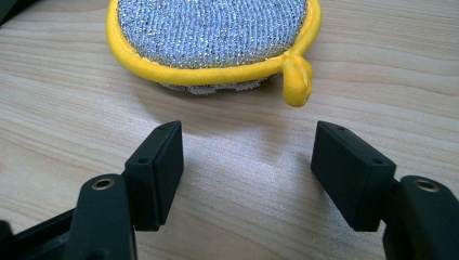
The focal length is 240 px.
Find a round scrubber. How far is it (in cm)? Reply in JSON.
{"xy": [202, 46], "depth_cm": 10.5}
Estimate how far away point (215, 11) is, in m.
0.12
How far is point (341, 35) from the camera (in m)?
0.15
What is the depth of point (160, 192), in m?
0.07
